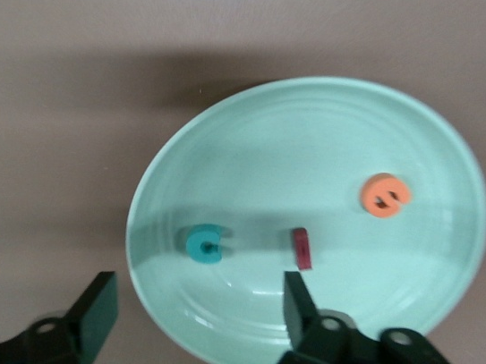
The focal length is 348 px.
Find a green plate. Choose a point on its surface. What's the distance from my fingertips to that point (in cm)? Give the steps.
Where the fingertips would meet: pixel (200, 284), depth ≈ 16.4 cm
Green plate: pixel (202, 149), depth ≈ 18.6 cm
Ahead = object depth − fingertip depth = 18.6 − 16.4 = 2.2 cm
Right of the fingertips ≈ 0.0 cm
Down from the fingertips ≈ -6.4 cm
Total distance = √(ahead² + right² + down²) = √(2.2² + 0.0² + (-6.4)²) = 6.8 cm
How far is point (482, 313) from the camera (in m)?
0.243
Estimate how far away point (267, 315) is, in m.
0.233
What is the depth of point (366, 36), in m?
0.178
